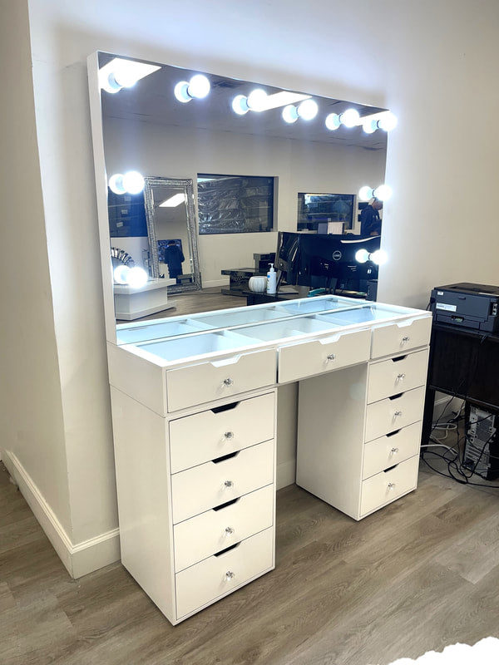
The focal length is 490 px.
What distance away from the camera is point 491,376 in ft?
8.14

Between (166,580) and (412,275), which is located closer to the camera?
(166,580)

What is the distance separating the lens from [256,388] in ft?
5.61

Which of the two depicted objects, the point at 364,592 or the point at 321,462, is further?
the point at 321,462

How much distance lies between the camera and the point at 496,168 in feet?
10.2

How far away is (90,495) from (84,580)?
1.07 feet

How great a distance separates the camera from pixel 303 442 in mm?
2451

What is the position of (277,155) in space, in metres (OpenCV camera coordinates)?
(0.12, -0.75, 2.09)

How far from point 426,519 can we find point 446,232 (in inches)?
64.5

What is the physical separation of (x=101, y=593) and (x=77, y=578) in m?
0.14

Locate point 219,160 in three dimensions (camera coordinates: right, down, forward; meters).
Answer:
(-0.12, -0.67, 1.93)

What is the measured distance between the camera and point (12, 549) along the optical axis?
204cm

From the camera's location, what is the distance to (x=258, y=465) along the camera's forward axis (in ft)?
5.87

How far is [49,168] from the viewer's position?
5.19 feet

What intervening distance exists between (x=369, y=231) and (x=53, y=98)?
1.54 m

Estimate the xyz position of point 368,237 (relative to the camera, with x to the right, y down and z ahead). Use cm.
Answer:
(59, -48, 247)

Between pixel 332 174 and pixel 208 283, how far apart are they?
81cm

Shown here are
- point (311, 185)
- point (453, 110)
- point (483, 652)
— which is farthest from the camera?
point (453, 110)

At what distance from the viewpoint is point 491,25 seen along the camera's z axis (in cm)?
281

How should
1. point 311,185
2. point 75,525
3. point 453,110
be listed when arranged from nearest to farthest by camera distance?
point 75,525 < point 311,185 < point 453,110

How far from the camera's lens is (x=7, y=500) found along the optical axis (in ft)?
7.76

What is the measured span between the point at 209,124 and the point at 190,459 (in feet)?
4.06
